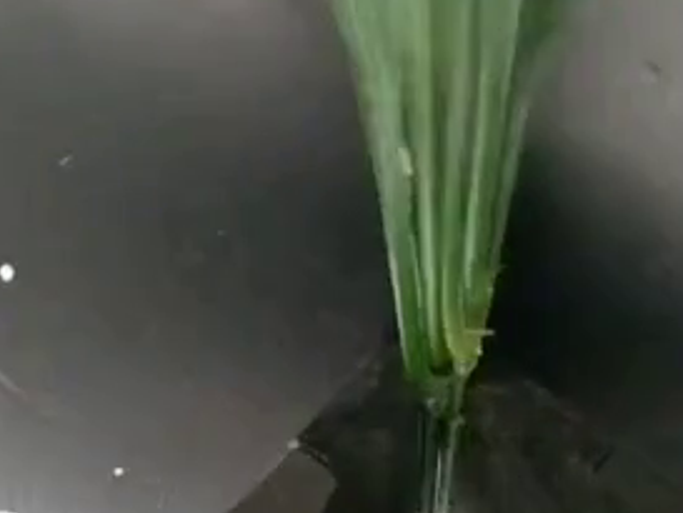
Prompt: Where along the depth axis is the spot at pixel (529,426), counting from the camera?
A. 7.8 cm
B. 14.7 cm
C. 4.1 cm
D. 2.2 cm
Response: A

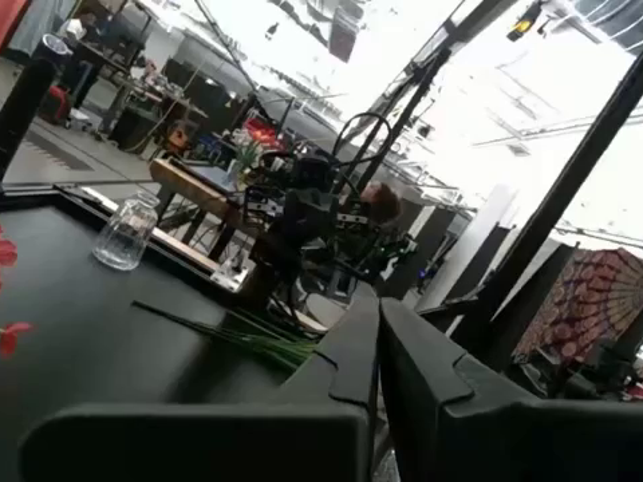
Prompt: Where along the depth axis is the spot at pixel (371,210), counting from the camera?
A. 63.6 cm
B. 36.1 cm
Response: A

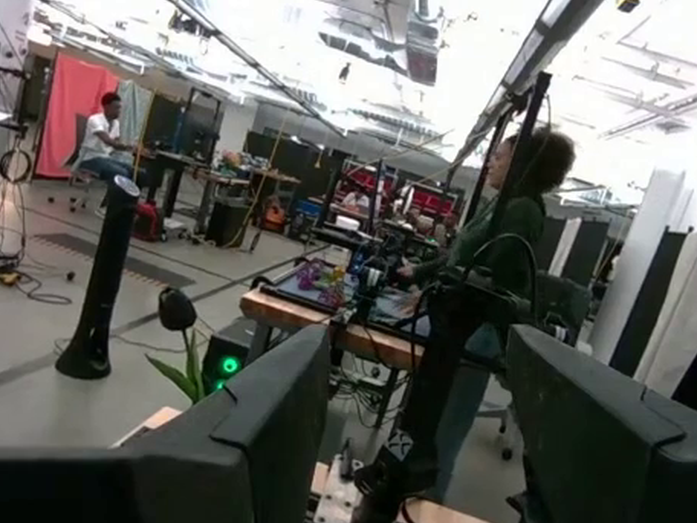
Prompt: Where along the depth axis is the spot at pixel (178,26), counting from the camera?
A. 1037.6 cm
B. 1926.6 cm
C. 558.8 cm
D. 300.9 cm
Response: C

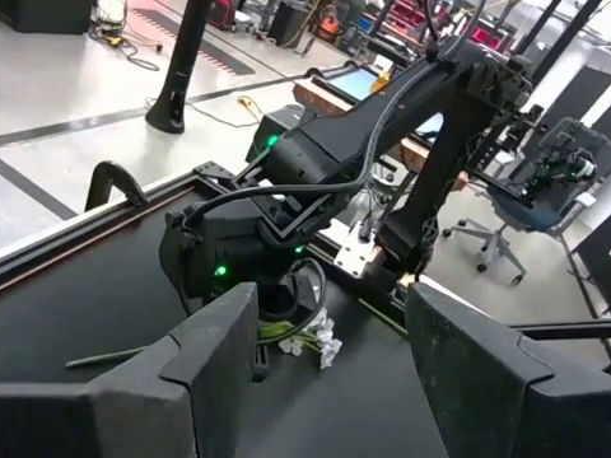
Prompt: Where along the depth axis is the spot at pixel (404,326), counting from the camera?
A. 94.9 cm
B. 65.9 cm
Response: B

